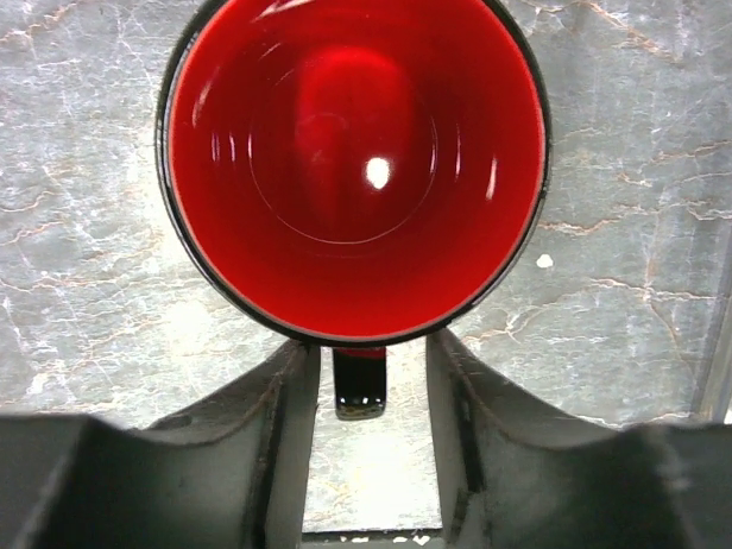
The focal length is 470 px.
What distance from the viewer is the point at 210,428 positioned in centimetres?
7.3

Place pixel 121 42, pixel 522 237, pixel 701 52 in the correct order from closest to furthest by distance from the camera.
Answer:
pixel 522 237, pixel 121 42, pixel 701 52

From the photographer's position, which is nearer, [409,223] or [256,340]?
[409,223]

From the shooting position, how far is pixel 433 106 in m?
0.17

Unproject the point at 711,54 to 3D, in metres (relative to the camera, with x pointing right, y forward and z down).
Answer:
(0.143, 0.188, -0.092)

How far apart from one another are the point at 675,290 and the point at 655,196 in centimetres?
4.9

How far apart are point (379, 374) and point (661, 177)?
163 millimetres

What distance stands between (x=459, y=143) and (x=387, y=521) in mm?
195

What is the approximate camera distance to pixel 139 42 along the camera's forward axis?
0.547 feet

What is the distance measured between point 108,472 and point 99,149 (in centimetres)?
16.8

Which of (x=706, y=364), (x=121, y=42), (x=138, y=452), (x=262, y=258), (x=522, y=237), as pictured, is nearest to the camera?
(x=138, y=452)

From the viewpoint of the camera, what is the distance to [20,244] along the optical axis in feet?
0.60

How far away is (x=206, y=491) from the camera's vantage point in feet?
0.18

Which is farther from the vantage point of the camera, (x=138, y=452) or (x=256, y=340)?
(x=256, y=340)

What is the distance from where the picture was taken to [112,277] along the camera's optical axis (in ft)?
0.62

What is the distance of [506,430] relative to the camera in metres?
0.07

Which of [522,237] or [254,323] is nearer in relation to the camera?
[522,237]

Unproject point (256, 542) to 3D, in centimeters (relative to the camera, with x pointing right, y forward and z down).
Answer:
(-1.8, 7.6, 4.4)

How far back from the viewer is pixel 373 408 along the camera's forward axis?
5.15 inches

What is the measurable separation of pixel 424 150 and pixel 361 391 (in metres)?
0.10

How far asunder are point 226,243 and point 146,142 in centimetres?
8.7

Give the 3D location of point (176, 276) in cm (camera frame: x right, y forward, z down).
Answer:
(-7.8, 19.3, 0.1)

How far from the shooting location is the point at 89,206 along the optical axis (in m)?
0.18
